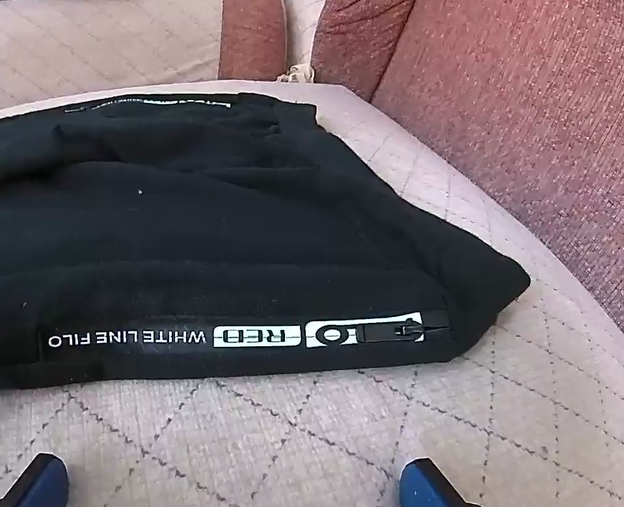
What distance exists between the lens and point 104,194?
19.2 centimetres

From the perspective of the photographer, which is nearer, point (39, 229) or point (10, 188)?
point (39, 229)

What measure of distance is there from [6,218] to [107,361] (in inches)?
4.54

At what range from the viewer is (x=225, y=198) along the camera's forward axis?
0.202m

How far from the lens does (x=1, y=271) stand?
130 mm

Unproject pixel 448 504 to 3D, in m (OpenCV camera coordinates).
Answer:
(0.038, 0.060, 0.083)

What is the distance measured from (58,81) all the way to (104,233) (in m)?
0.440

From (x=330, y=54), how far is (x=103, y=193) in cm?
49.2

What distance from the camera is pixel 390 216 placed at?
20.3 cm

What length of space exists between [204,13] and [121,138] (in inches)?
14.72

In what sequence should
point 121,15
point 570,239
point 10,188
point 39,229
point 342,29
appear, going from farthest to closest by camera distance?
point 342,29 → point 121,15 → point 570,239 → point 10,188 → point 39,229

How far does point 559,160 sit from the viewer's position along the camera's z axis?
1.096 ft

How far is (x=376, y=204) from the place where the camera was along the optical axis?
209 mm

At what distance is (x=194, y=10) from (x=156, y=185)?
424 millimetres

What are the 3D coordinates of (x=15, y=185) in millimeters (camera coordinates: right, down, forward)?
(-173, -52, 193)

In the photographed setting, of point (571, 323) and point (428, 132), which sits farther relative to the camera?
point (428, 132)

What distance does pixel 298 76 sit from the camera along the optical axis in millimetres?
573

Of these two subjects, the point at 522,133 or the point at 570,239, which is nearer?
the point at 570,239

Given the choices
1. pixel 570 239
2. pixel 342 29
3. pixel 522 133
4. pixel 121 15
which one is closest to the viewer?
pixel 570 239

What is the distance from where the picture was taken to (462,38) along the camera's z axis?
0.456 metres

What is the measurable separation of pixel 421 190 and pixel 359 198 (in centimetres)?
9.1

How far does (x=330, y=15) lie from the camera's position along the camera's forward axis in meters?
0.537

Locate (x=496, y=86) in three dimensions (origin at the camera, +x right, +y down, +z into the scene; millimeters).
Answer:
(220, -204, 408)
